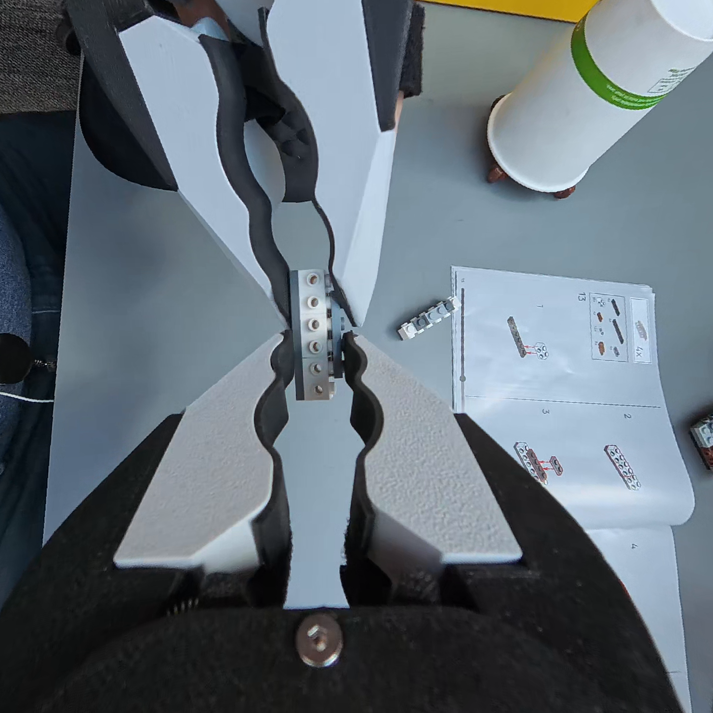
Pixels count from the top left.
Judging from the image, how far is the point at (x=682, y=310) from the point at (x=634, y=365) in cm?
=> 7.3
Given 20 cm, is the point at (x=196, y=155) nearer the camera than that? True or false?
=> True
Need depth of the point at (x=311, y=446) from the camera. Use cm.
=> 25.7
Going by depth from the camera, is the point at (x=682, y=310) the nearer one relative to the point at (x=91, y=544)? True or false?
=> False
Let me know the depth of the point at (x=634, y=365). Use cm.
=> 33.0
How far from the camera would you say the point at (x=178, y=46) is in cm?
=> 10.4
